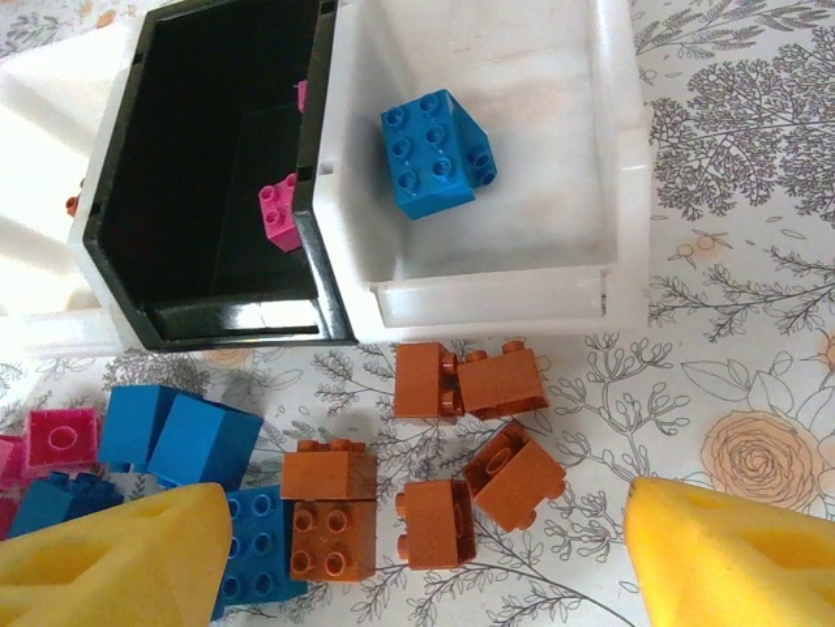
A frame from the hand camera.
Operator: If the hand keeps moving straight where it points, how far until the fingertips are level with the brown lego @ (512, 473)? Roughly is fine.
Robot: About 0.07 metres, forward only.
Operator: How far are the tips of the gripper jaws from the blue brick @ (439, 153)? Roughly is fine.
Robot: Around 0.16 metres, I'd say.
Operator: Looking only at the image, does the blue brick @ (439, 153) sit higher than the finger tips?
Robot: Yes.
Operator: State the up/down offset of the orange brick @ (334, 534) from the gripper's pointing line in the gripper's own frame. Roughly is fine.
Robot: Looks like 0.10 metres down.
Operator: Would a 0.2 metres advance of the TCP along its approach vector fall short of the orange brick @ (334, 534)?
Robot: no
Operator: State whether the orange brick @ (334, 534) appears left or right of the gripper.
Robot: Should be left.
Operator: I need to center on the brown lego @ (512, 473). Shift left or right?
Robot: Right, no doubt.
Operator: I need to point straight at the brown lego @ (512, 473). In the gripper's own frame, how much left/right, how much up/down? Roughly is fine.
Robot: Move 0.03 metres right and 0.06 metres down.
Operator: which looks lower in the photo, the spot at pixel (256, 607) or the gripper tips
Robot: In the photo, the spot at pixel (256, 607) appears lower than the gripper tips.
